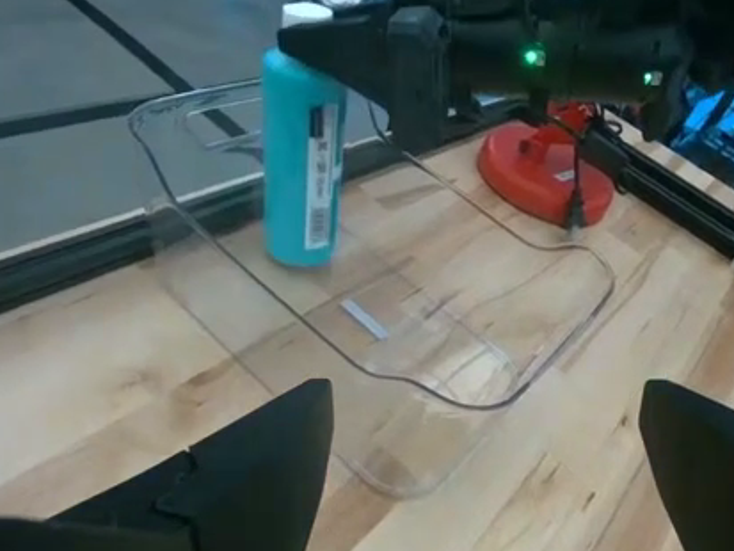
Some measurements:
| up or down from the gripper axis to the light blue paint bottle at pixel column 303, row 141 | Up |
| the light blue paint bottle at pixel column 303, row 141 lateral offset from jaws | Left: 4 in |
